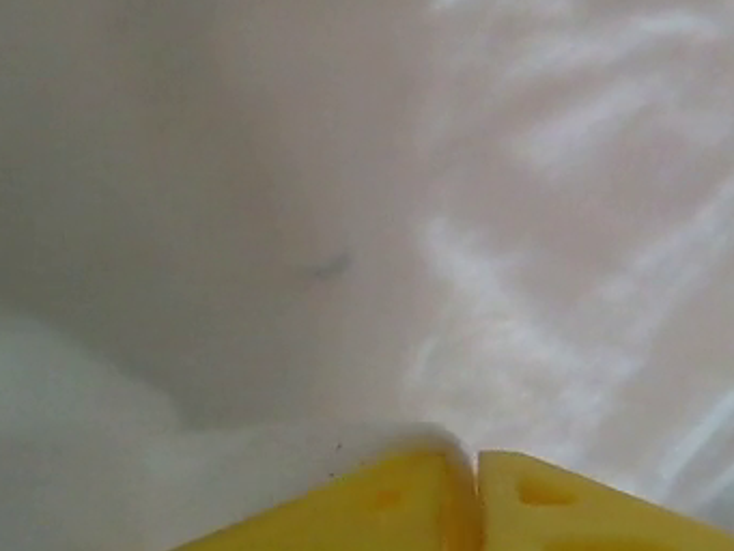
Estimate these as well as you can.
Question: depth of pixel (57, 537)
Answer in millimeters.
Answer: 108 millimeters

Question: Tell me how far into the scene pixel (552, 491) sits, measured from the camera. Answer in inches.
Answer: 3.2 inches

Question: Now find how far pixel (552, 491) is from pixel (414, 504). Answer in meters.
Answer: 0.013 meters

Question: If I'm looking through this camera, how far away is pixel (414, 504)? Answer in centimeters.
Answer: 8.0 centimeters

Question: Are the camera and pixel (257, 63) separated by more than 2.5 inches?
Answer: yes

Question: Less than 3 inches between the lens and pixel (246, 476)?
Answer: no

